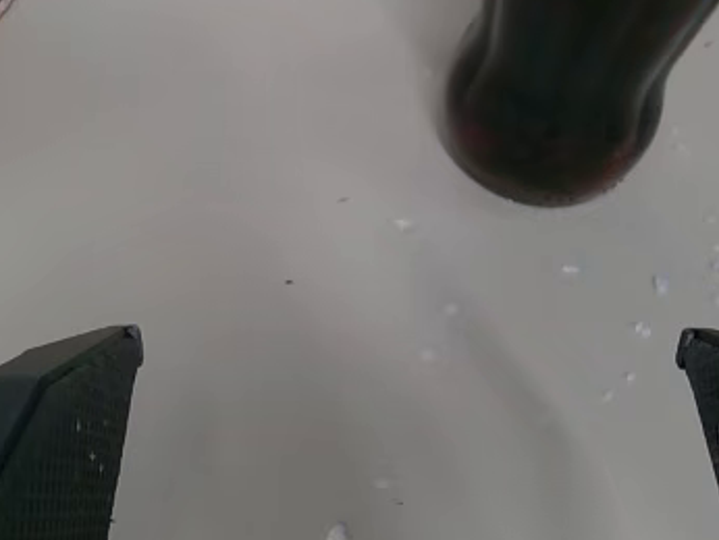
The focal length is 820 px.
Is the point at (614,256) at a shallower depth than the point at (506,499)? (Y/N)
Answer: N.
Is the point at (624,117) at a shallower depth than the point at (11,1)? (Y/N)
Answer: Y.
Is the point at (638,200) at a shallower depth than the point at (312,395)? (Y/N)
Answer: N.
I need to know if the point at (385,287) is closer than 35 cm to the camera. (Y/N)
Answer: Y.
